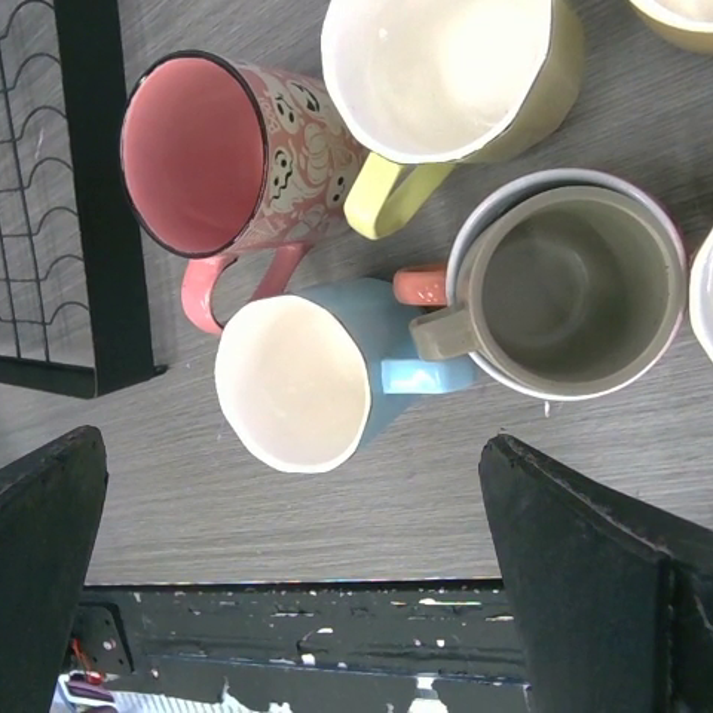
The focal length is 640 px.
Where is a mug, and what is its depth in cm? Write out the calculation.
Pixel: (239, 149)
Edge pixels: (165, 58), (296, 267)
Size in the image = √((296 − 165)² + (267 − 58)²) = 247 px
Actual size ≈ 12.5 cm
Distance from the camera = focal length × actual size / size in the image = 640 × 12.5 / 247 = 32.4 cm
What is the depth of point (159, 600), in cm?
55.4
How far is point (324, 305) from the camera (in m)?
0.270
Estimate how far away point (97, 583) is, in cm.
60.1
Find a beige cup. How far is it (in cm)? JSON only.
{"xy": [572, 274], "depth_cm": 24.4}
